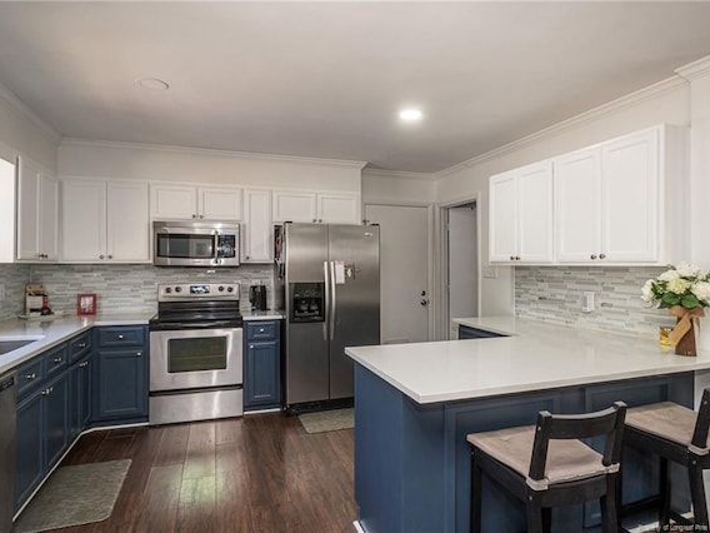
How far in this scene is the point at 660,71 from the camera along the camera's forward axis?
240 cm

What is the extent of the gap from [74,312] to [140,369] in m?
1.00

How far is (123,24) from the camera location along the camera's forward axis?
2046 mm

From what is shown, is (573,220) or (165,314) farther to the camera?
(165,314)

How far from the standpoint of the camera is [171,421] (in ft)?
12.2

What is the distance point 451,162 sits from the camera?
4.66 meters

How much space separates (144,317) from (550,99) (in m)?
3.65

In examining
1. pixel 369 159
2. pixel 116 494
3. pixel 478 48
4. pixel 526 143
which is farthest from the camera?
pixel 369 159

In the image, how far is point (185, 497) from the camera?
2.56m

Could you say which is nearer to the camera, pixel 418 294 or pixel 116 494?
pixel 116 494

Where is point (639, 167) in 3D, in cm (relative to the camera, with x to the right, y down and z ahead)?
(160, -56, 237)

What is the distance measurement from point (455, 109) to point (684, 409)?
7.44 feet

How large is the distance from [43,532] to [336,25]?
9.45 feet

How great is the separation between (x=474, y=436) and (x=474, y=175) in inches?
132

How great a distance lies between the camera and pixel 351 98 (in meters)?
2.88

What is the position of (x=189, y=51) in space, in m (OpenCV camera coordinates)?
(-0.86, -1.11, 2.29)

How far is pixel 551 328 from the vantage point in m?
3.16

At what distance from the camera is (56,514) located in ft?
7.88

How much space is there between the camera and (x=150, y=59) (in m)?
2.38

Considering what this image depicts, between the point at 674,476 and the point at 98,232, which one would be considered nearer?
the point at 674,476

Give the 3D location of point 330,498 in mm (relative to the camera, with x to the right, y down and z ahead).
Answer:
(-138, 1345, 2522)

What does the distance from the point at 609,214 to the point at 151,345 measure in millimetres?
3547

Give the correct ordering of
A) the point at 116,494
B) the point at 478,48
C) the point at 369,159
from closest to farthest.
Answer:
1. the point at 478,48
2. the point at 116,494
3. the point at 369,159
